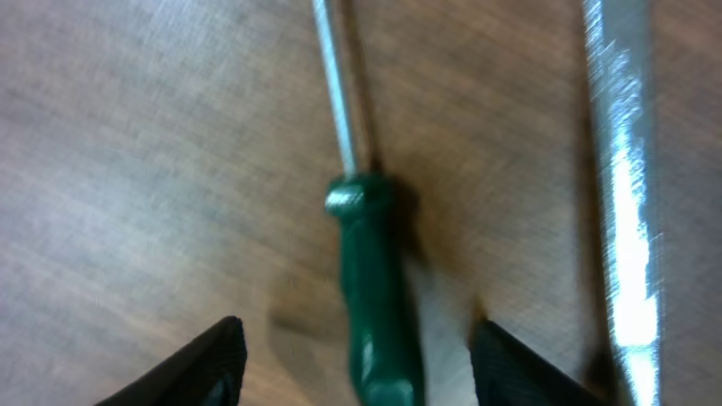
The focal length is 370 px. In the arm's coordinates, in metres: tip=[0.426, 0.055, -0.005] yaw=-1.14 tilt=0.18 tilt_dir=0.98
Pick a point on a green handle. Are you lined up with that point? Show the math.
Green handle: pixel (387, 370)
Spot straight below the gripper: (356, 335)
Gap right in the image ~ 0.008 m
Gap up in the image ~ -0.004 m
Image right, in the arm's axes = (cos(yaw), sin(yaw)) = (cos(-1.14), sin(-1.14)) = (0.418, -0.909)
Image up, in the arm's axes = (-sin(yaw), cos(yaw)) = (0.909, 0.418)
Move = gap right * image right + gap up * image up = 0.008 * (0.418, -0.909) + (-0.004) * (0.909, 0.418) = (0.000, -0.009) m
New position = tip + move = (0.426, 0.055) + (0.000, -0.009) = (0.426, 0.046) m
Length of the move = sqrt(0.000**2 + (-0.009)**2) = 0.009 m
Lined up (within 0.02 m)? 0.009 < 0.02, so yes
